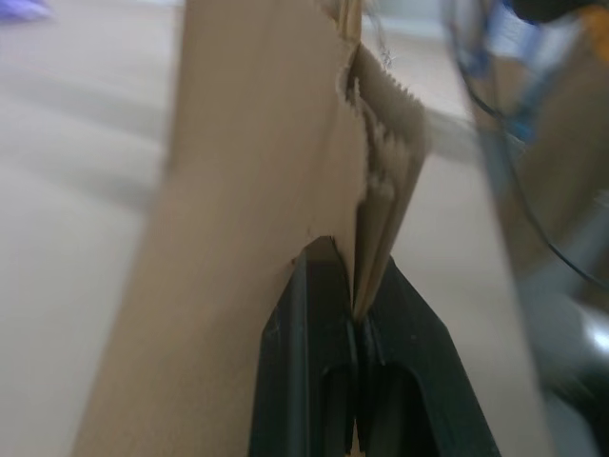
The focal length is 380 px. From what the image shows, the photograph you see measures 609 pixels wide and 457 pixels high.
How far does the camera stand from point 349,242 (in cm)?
7.1

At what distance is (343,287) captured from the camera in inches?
2.62

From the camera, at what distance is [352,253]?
6.9 centimetres

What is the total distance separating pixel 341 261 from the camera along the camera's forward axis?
0.07 meters

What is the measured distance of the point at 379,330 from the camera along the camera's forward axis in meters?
0.06

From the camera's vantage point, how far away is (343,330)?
61mm
